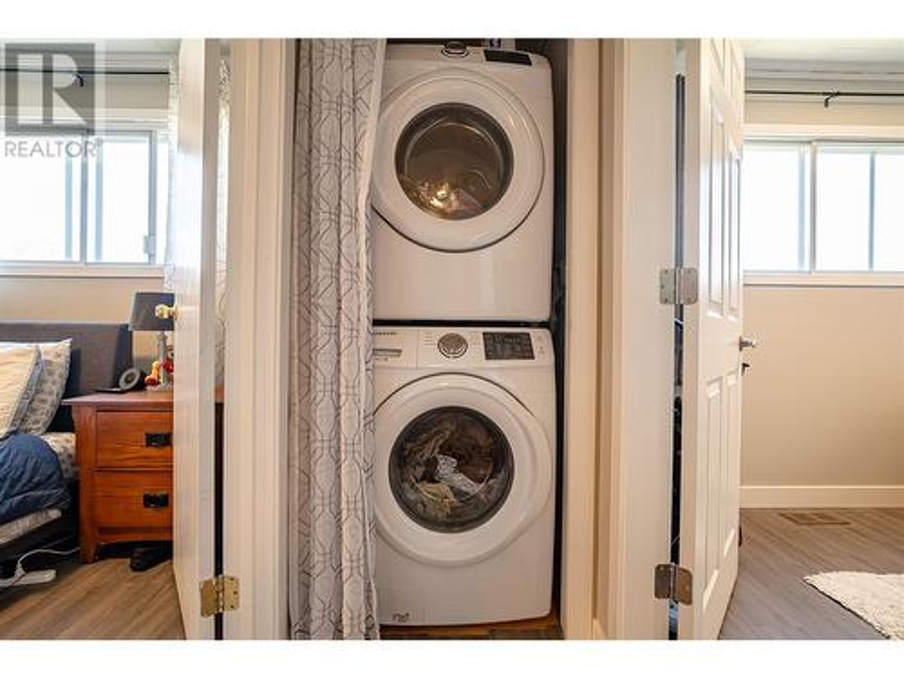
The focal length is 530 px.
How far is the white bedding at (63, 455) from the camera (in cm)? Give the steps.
Opposite edges: (46, 432), (74, 480)
Actual size ≈ 21.9 cm
Apparent size = √((74 − 46)² + (480 − 432)²) = 56 px
Distance from the camera = focal length × actual size ÷ apparent size = 530 × 21.9 ÷ 56 = 207.3 cm
